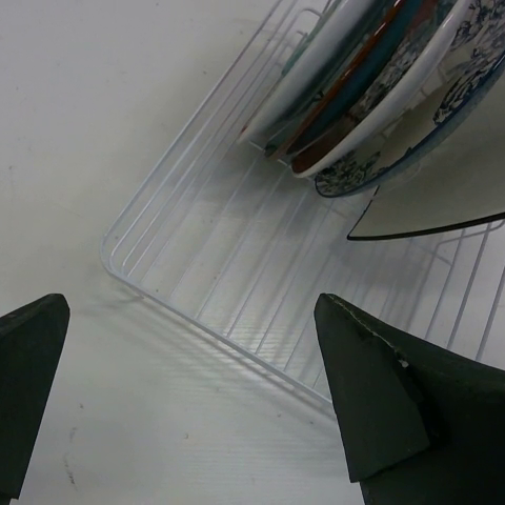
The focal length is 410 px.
The gap from the gripper tips to the plain white plate located at 399,97 is around 8.5 in.
The patterned round plate located at 488,39 lies to the gripper's right.
To be level with the patterned round plate located at 488,39, the gripper must still advance 8.3 in.
